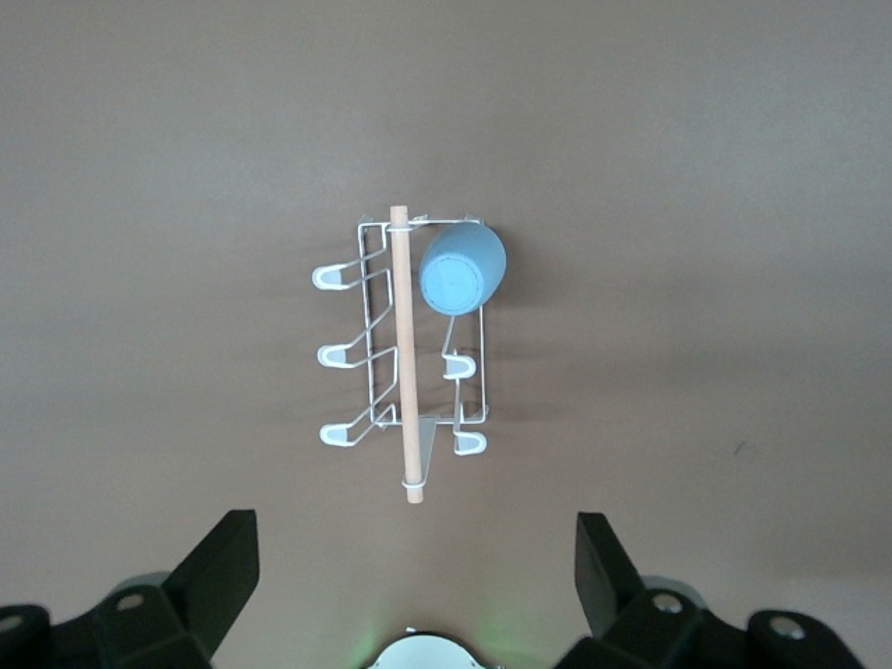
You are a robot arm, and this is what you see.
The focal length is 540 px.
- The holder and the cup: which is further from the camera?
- The holder
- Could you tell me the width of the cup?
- 6.7 cm
